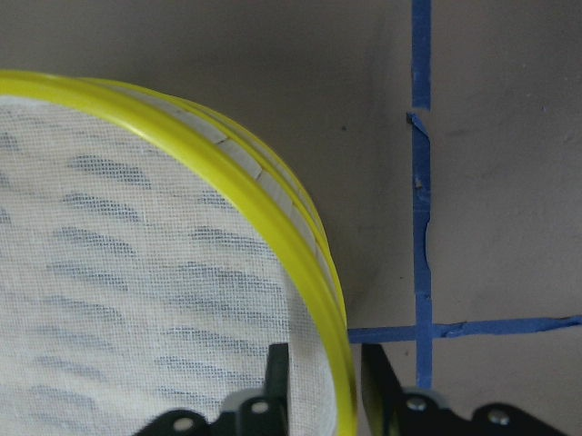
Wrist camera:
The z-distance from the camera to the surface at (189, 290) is 6.4 inches.
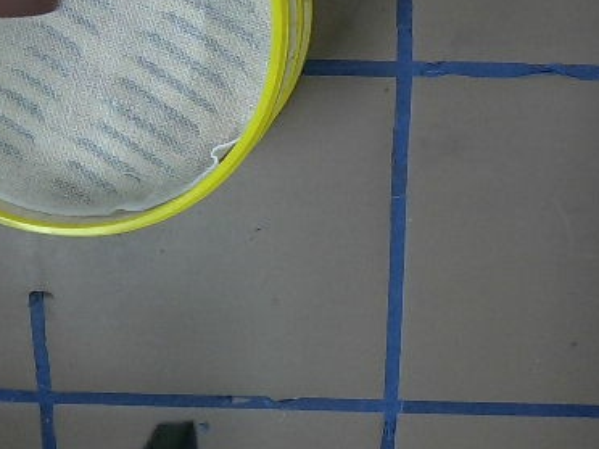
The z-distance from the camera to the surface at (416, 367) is 20.5 inches.
